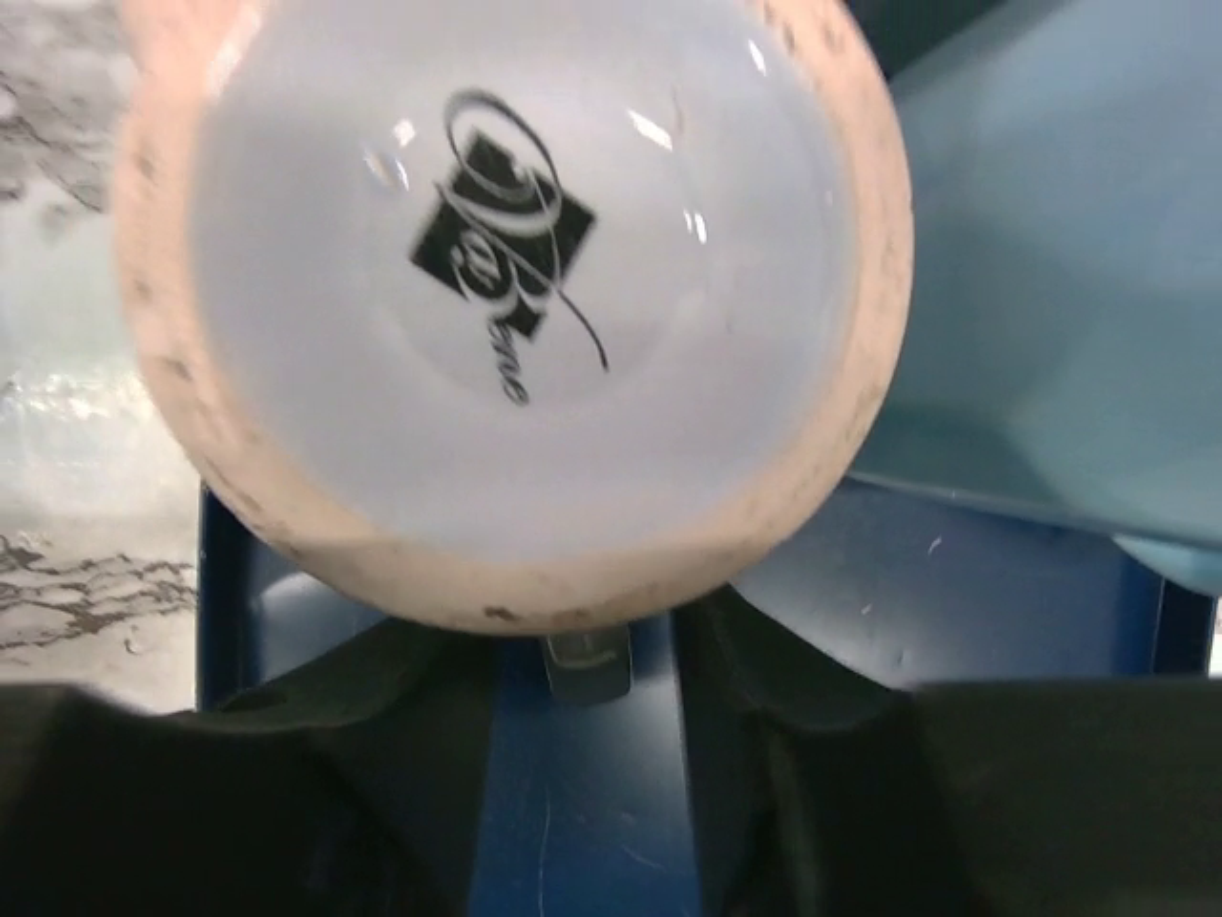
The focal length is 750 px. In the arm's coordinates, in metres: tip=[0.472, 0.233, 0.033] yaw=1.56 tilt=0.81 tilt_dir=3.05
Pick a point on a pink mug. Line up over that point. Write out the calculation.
Pink mug: pixel (506, 287)
Spot straight below the gripper: (582, 549)
Error right in the picture ~ -0.010 m
Error up in the picture ~ 0.043 m
Picture right, in the arm's axes = (cos(yaw), sin(yaw)) = (cos(1.56), sin(1.56)) = (0.011, 1.000)
Picture up, in the arm's axes = (-sin(yaw), cos(yaw)) = (-1.000, 0.011)
Move = error right * picture right + error up * picture up = -0.010 * (0.011, 1.000) + 0.043 * (-1.000, 0.011) = (-0.043, -0.010) m
Target = tip + move = (0.472, 0.233) + (-0.043, -0.010) = (0.429, 0.223) m
Length of the move = sqrt((-0.043)**2 + (-0.010)**2) = 0.044 m
Lined up before the move (within 0.02 m)? 0.044 >= 0.02, so no
